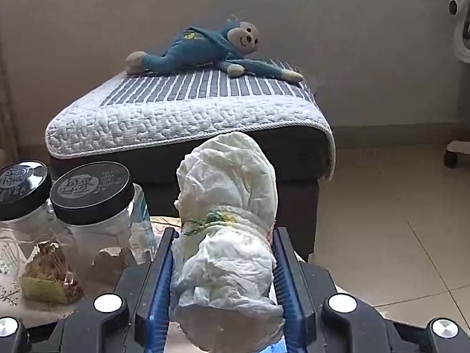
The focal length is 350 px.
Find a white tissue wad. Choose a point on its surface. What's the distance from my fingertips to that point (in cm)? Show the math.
Where the fingertips would meet: pixel (230, 249), depth: about 12.9 cm
White tissue wad: pixel (227, 231), depth: about 9.6 cm
Forward = object depth - fingertip depth = 9.6 - 12.9 = -3.3 cm
Right of the fingertips: about -0.1 cm
Down from the fingertips: about -1.5 cm
Straight-line distance = sqrt(forward^2 + right^2 + down^2) = sqrt((-3.3)^2 + (-0.1)^2 + (-1.5)^2) = 3.6 cm
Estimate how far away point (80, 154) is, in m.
0.62
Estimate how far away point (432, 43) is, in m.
1.11
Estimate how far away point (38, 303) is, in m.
0.37
